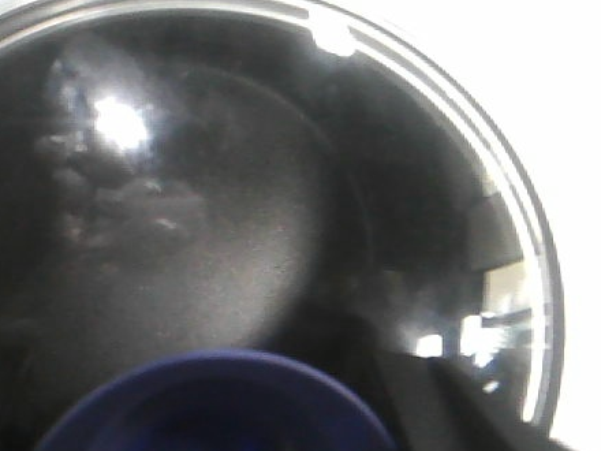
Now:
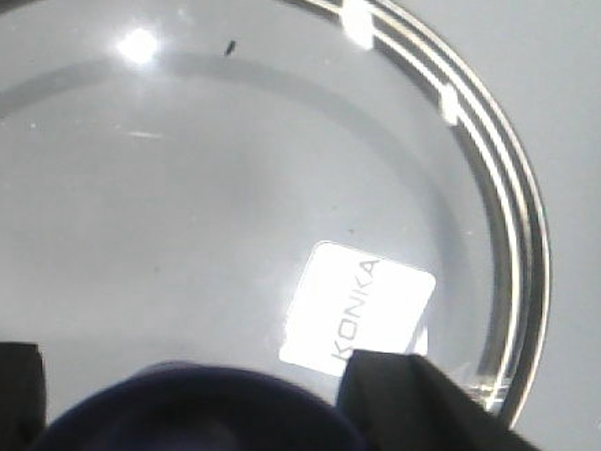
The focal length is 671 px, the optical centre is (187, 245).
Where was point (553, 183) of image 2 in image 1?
out of view
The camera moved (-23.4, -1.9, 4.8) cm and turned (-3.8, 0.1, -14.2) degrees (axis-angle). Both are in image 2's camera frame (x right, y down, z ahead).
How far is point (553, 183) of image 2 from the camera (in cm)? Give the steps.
Match in image 1: out of view, so can't triangulate
Depth ≈ 16.6 cm
